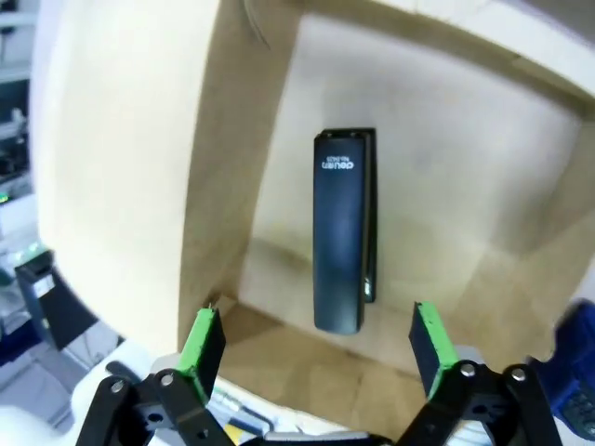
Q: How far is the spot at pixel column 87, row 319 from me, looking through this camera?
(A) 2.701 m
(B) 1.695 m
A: B
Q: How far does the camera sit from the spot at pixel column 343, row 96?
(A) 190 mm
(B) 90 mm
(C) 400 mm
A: A
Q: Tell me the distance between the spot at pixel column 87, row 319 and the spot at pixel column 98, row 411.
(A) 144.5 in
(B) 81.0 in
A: B
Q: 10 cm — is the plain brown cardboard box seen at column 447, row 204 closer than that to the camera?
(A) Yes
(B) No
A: B
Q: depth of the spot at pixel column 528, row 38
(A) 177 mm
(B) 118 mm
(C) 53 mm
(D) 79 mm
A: D
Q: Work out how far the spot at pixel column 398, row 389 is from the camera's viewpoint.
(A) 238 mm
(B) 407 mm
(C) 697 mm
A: A
